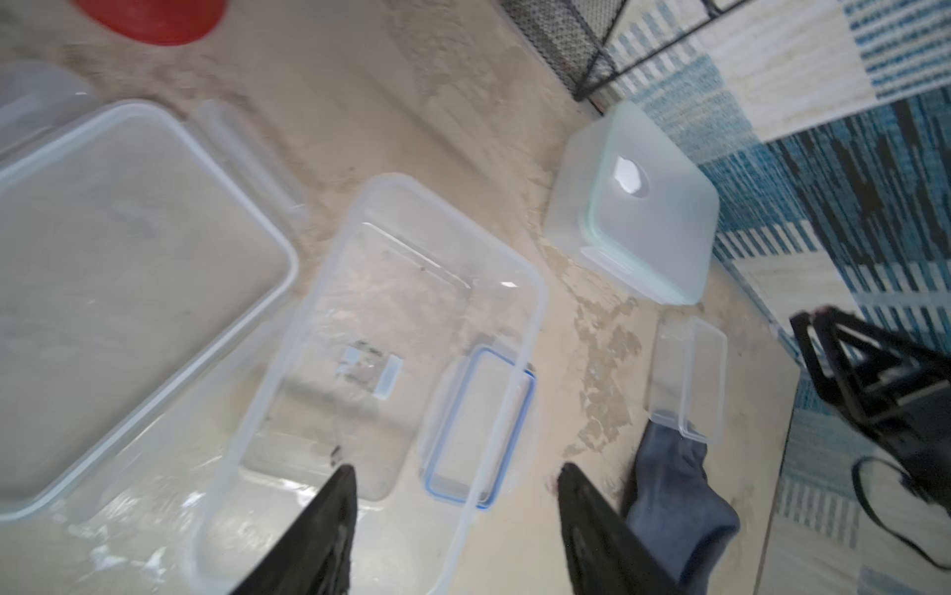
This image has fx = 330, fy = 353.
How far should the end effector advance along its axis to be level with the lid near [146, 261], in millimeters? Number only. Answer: 124
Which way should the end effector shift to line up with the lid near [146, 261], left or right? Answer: left
